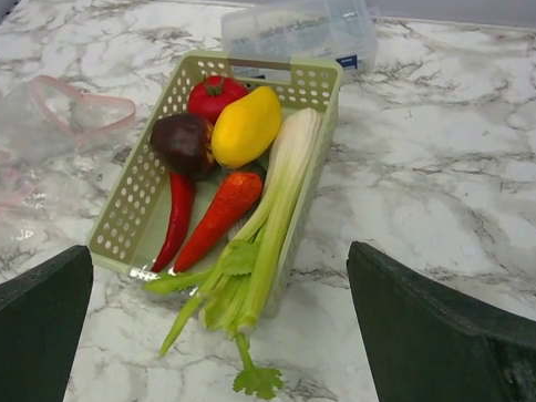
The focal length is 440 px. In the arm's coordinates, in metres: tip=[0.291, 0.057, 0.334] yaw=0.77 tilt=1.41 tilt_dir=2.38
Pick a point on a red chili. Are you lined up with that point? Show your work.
Red chili: at (239, 192)
Going straight down, the gripper lands at: (311, 381)
Error right in the picture ≈ -0.050 m
Error up in the picture ≈ 0.172 m
Picture right, in the arm's axes = (cos(yaw), sin(yaw)) = (cos(0.77), sin(0.77)) = (0.718, 0.696)
Picture up, in the arm's axes = (-sin(yaw), cos(yaw)) = (-0.696, 0.718)
Move = error right * picture right + error up * picture up = -0.050 * (0.718, 0.696) + 0.172 * (-0.696, 0.718) = (-0.156, 0.089) m
New position = tip + move = (0.291, 0.057) + (-0.156, 0.089) = (0.135, 0.146) m
Length of the move = sqrt((-0.156)^2 + 0.089^2) = 0.180 m
Lined up (within 0.02 m)? 0.180 >= 0.02, so no
